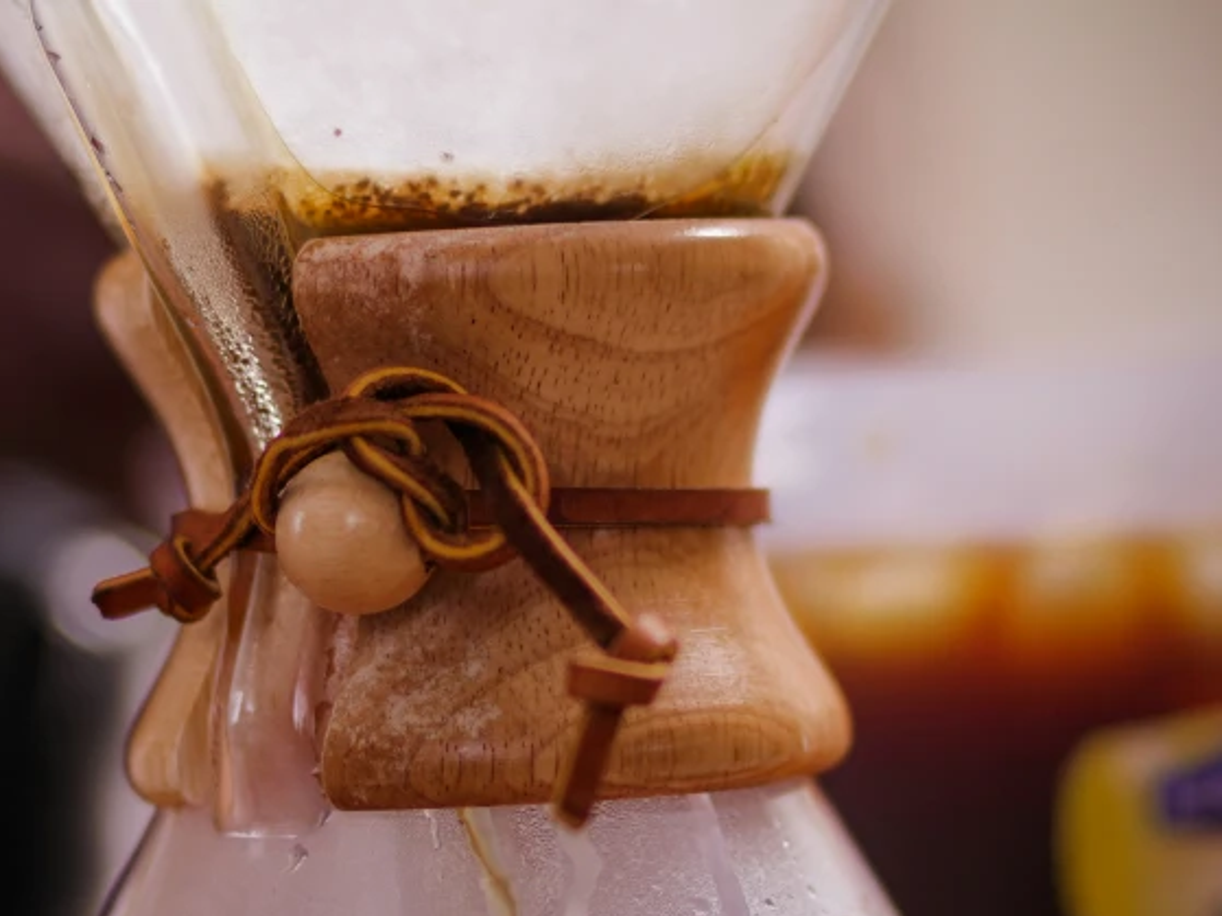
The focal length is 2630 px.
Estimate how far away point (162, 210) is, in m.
0.37
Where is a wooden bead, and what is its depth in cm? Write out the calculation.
Location: (346, 541)
Opposite edges: (298, 475), (394, 606)
Size in the image = √((394 − 298)² + (606 − 475)²) = 162 px
Real size ≈ 2.1 cm
Distance from the camera = focal length × real size / size in the image = 2630 × 2.1 / 162 = 34.1 cm
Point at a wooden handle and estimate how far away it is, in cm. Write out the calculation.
Location: (597, 418)
Opposite edges: (545, 799), (593, 226)
Size in the image = √((593 − 545)² + (799 − 226)²) = 575 px
Real size ≈ 7.8 cm
Distance from the camera = focal length × real size / size in the image = 2630 × 7.8 / 575 = 35.7 cm
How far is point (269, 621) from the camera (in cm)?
37.8
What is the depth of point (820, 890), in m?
0.38
